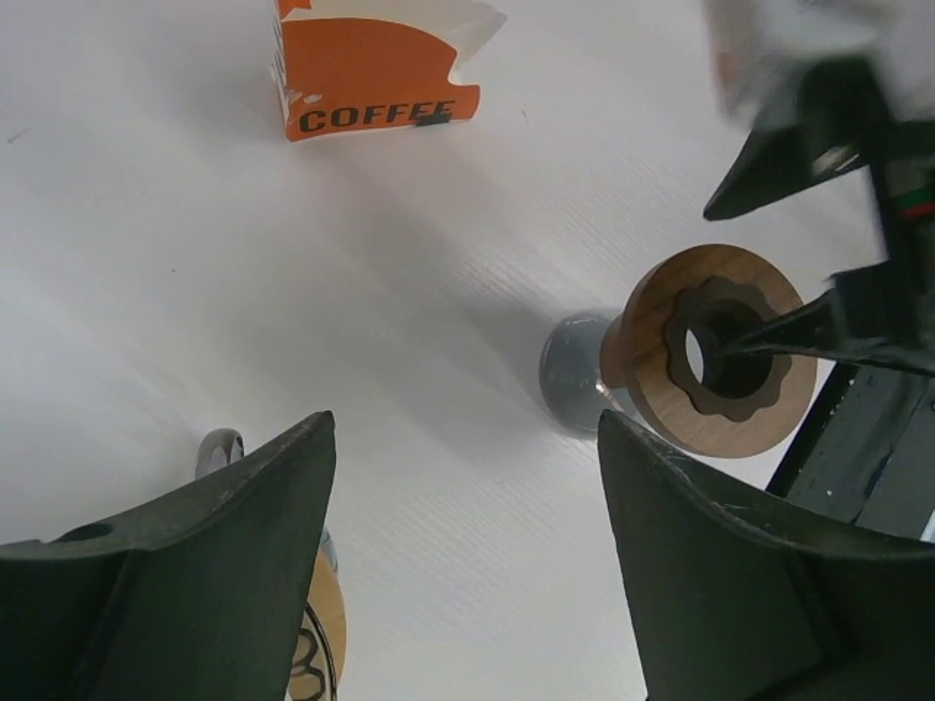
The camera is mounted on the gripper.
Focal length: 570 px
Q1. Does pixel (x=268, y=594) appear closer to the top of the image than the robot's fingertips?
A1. No

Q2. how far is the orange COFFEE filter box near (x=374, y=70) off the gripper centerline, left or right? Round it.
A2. Left 2 in

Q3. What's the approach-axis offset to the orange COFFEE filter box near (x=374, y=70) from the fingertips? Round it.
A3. 9 in

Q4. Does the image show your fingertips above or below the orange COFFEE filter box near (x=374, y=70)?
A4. Below

